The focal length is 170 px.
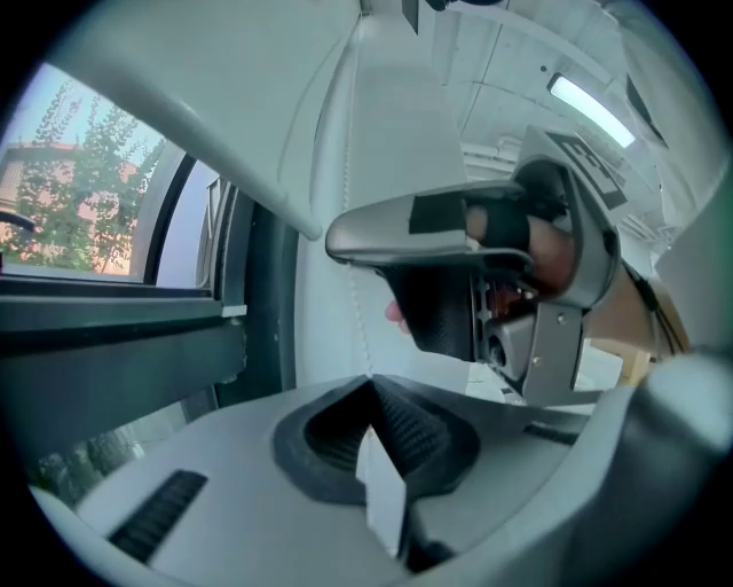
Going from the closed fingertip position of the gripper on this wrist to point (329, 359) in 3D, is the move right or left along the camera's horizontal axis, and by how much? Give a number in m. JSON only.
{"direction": "left", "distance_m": 0.056}

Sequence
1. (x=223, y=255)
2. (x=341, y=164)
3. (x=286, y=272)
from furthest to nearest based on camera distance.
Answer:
(x=341, y=164) → (x=286, y=272) → (x=223, y=255)

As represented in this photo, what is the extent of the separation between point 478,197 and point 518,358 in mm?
91

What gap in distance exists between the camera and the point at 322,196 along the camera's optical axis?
211 mm

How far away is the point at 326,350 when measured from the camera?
0.685 feet

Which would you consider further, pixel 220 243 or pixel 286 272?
pixel 286 272

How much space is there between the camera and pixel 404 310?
126 millimetres

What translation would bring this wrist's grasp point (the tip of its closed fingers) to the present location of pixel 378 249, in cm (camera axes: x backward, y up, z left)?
(1.4, 7.8, 0.1)

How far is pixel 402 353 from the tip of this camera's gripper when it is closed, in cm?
9.7

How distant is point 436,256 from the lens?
0.085 metres

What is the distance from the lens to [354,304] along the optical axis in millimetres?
205

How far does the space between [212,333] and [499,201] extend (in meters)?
0.248

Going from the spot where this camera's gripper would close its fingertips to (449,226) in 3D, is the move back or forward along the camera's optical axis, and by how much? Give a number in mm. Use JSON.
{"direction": "back", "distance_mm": 34}

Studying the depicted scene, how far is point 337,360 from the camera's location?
208mm

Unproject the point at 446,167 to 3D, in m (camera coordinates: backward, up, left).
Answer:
(-0.189, 0.165, -0.105)

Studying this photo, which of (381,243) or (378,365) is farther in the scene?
(378,365)

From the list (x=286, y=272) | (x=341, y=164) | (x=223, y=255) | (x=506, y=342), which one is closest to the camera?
(x=506, y=342)

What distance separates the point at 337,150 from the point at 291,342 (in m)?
0.275

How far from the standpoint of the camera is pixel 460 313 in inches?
4.71

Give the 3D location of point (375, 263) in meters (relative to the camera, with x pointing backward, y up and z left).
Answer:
(-0.108, 0.018, -0.005)

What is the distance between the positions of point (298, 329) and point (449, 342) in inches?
6.92

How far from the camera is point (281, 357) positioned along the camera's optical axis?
0.177 m

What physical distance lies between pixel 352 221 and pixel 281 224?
121mm

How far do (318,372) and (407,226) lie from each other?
0.667 ft

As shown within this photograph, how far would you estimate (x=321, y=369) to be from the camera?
0.209 m

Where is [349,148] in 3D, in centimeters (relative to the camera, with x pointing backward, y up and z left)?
(-20.8, 21.0, 2.5)

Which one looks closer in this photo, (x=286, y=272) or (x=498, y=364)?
(x=498, y=364)
